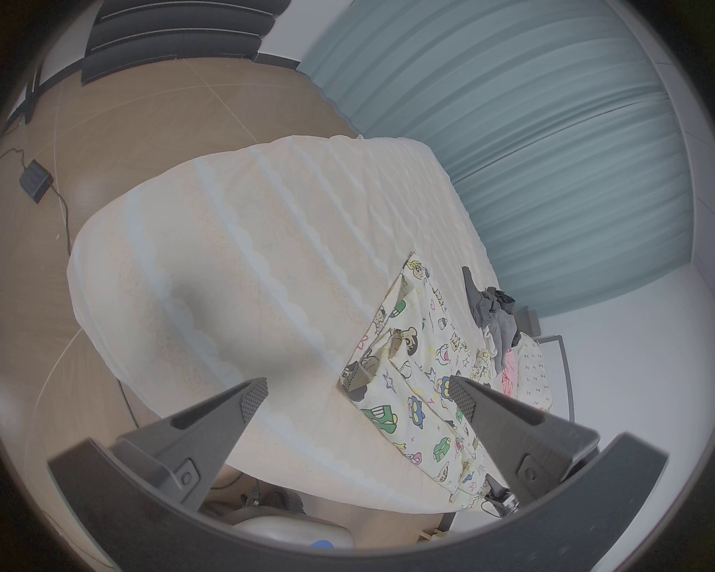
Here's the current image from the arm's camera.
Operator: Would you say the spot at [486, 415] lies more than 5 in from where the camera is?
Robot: no
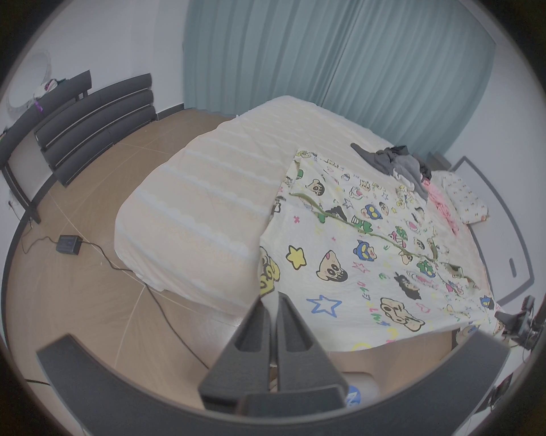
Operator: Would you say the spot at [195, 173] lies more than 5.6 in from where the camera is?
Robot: yes
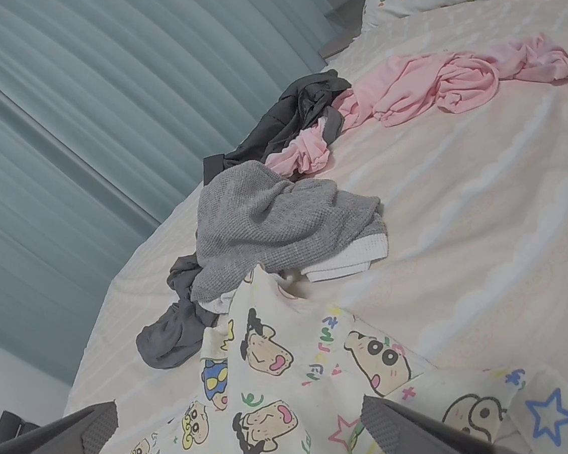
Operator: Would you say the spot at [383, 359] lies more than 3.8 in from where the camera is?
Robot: yes
